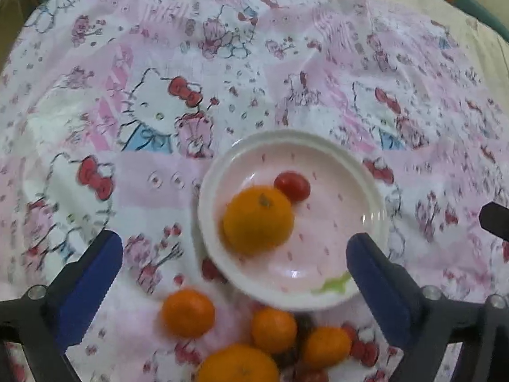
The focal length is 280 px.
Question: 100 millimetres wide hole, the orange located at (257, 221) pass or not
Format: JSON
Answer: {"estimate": true}

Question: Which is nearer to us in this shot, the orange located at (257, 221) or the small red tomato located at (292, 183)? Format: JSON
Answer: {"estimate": "orange"}

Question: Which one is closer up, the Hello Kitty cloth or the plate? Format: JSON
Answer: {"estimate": "plate"}

